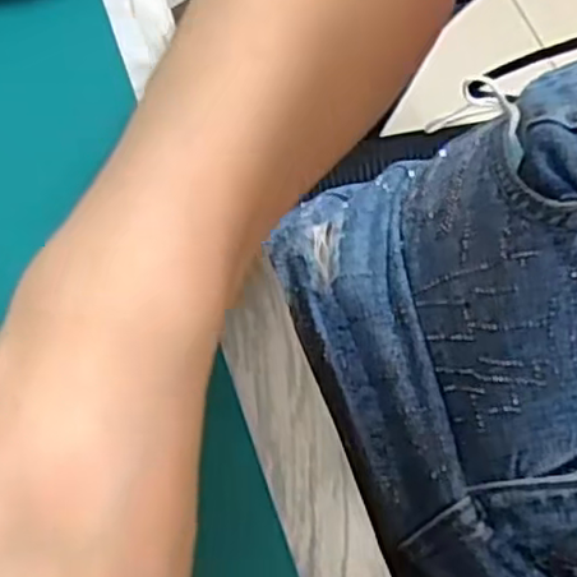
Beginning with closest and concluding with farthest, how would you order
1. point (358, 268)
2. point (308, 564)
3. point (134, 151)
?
point (134, 151) < point (308, 564) < point (358, 268)

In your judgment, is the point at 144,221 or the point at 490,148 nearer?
the point at 144,221

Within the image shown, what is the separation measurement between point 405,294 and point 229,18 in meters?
0.204

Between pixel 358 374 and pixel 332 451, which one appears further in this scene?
pixel 358 374

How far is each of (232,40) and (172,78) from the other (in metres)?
0.018

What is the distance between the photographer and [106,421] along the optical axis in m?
0.151

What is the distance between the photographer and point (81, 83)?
0.299 metres

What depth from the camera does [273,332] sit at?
25.1 centimetres

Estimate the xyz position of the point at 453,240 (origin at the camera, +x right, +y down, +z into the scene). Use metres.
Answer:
(0.071, -0.021, 0.380)

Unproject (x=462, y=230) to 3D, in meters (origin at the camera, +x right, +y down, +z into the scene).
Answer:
(0.074, -0.025, 0.379)

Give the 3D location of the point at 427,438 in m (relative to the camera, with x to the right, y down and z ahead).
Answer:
(0.055, 0.061, 0.356)

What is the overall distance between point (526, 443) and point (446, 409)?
3.6 cm

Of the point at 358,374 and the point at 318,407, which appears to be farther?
the point at 358,374

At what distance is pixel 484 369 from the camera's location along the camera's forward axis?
355 mm

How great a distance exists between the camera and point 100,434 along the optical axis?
0.150 m

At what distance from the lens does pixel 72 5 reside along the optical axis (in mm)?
293

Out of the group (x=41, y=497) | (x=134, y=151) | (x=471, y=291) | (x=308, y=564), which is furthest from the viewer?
(x=471, y=291)

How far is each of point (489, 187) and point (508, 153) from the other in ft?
0.061

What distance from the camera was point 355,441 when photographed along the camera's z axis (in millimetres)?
391

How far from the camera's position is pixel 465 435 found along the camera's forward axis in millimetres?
365

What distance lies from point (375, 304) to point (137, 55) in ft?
0.535

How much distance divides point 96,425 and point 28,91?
0.185m

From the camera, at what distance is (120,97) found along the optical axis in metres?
0.302
